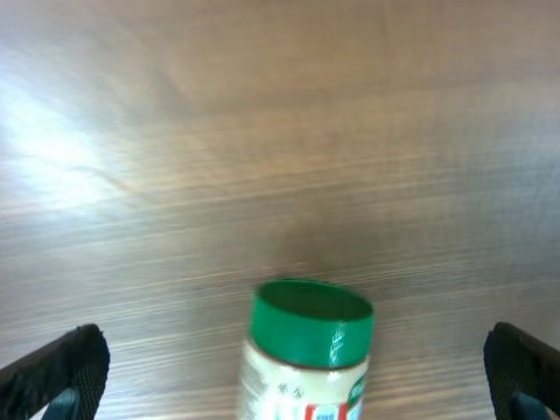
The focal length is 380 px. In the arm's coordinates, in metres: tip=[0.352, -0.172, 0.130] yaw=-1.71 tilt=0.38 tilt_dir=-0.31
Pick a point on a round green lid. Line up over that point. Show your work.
Round green lid: pixel (299, 328)
Where the gripper would land: (281, 248)
Error right in the picture ~ 0.007 m
Error up in the picture ~ -0.026 m
Picture right, in the arm's axes = (cos(yaw), sin(yaw)) = (cos(-1.71), sin(-1.71)) = (-0.139, -0.990)
Picture up, in the arm's axes = (-sin(yaw), cos(yaw)) = (0.990, -0.139)
Move = error right * picture right + error up * picture up = 0.007 * (-0.139, -0.990) + (-0.026) * (0.990, -0.139) = (-0.027, -0.003) m
Goal = tip + move = (0.352, -0.172) + (-0.027, -0.003) = (0.325, -0.175) m
Length of the move = sqrt((-0.027)**2 + (-0.003)**2) = 0.027 m
Lined up already (within 0.02 m)? 0.027 >= 0.02, so no
